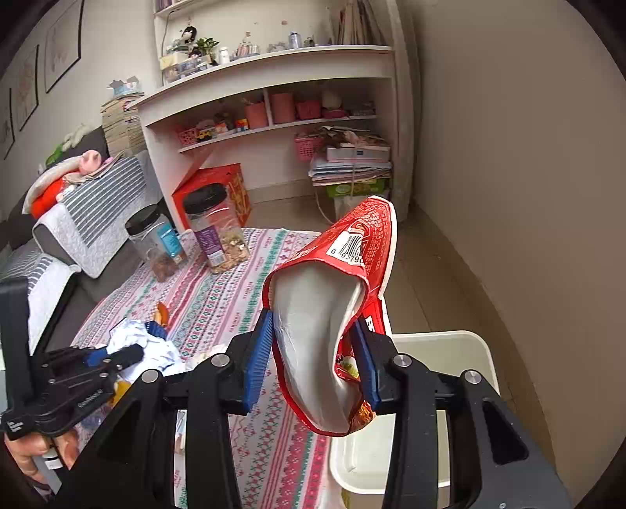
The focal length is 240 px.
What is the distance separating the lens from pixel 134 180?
87.6 cm

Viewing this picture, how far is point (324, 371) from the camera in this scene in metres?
0.094

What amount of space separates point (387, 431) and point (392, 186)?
842 mm

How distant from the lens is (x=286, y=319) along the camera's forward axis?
0.338 feet

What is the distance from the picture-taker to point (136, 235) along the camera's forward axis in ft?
1.345

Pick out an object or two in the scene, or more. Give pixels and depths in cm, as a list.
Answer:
- opened red snack bag (333, 313): 9.9 cm
- white bin (442, 352): 32.1 cm

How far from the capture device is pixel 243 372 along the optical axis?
71 mm

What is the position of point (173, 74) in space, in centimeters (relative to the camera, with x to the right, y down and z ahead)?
(-66.3, -85.5, 74.8)

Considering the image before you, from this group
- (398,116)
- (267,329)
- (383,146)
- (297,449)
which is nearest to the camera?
(267,329)

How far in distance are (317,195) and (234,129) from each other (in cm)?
52.2

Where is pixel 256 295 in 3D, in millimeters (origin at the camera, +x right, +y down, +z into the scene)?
(-99, 69, 412)

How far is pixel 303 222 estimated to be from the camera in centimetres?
112.0

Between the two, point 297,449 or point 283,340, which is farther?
point 297,449

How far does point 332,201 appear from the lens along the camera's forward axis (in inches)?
40.02

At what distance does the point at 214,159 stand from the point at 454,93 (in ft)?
3.847

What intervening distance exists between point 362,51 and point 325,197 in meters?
0.631

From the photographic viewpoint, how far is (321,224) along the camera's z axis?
1.084 metres

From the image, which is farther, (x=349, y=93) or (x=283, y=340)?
(x=349, y=93)
